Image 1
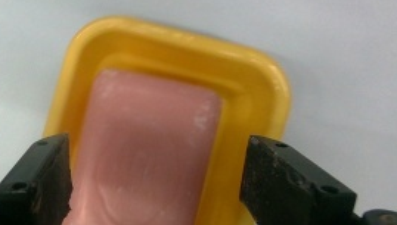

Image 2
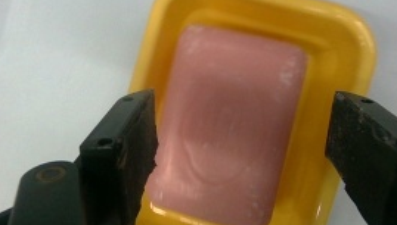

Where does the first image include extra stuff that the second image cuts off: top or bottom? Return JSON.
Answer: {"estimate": "top"}
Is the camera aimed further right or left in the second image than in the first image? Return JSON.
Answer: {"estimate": "left"}
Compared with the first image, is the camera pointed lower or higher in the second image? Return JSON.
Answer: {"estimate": "lower"}
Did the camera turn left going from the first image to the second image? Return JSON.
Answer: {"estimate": "yes"}
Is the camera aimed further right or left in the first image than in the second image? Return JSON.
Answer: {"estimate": "right"}
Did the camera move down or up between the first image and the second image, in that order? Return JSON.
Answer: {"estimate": "down"}
